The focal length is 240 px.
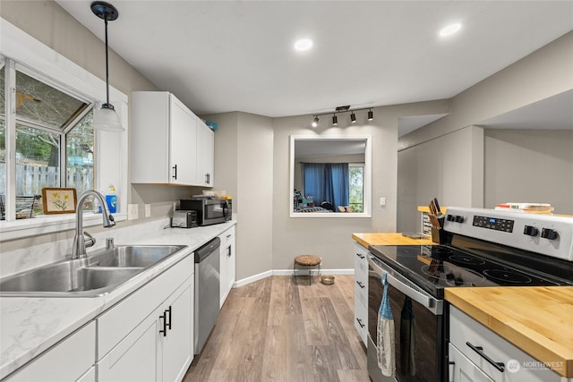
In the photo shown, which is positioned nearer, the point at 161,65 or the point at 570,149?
the point at 161,65

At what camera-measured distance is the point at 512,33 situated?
1.94 meters

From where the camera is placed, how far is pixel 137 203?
7.18ft

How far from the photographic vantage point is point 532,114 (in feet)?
8.36

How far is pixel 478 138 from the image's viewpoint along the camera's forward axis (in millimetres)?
3049

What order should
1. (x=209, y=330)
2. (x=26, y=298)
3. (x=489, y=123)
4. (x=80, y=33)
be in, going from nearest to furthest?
1. (x=26, y=298)
2. (x=80, y=33)
3. (x=209, y=330)
4. (x=489, y=123)

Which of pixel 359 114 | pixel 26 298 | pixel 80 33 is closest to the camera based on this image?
pixel 26 298

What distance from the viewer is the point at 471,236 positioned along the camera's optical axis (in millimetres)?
1475

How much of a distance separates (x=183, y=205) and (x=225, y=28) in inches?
75.3

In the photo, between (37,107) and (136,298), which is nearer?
(136,298)

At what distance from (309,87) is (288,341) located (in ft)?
8.55

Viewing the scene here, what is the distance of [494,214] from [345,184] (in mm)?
6167

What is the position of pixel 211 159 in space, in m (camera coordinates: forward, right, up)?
(3.28, -1.03, 0.43)

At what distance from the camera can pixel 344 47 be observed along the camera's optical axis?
2.00 meters

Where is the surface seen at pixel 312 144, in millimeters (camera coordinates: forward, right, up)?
(5828, 627, 1143)

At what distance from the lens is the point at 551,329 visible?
25.2 inches

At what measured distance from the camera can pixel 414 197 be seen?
439cm

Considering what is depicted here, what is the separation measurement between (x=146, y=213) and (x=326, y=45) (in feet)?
7.36

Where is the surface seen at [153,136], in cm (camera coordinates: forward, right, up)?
(213, -120, 49)

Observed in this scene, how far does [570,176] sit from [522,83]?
183cm

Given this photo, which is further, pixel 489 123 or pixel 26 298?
pixel 489 123

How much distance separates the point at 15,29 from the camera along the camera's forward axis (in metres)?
1.16

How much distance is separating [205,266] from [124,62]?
187 cm
